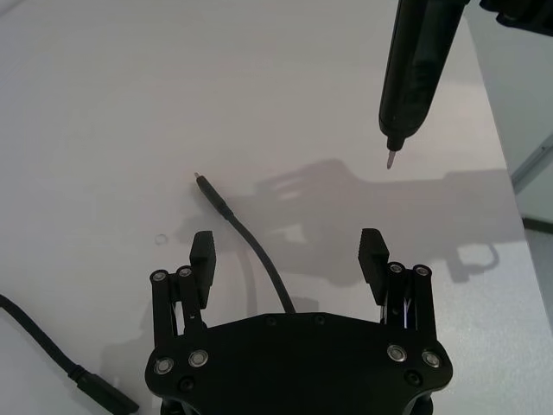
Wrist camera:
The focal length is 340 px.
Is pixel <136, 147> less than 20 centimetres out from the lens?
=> Nope
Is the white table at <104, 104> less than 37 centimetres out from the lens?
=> Yep
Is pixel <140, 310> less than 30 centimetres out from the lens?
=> Yep
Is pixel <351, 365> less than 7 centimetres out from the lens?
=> Nope
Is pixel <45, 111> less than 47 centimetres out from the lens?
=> Yep
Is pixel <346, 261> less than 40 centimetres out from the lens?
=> Yep
